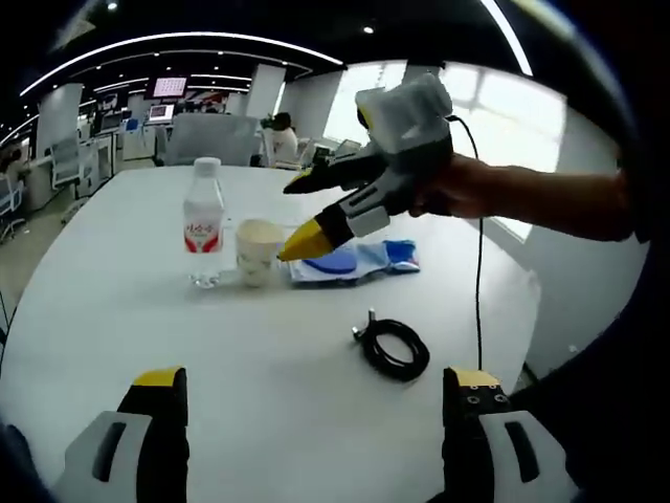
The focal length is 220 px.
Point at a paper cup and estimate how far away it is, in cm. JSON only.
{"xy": [259, 238], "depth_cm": 30.2}
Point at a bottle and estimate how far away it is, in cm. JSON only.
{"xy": [203, 203], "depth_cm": 23.4}
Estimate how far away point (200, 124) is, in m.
0.847
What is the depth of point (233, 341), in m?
0.245
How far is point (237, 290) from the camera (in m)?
0.310
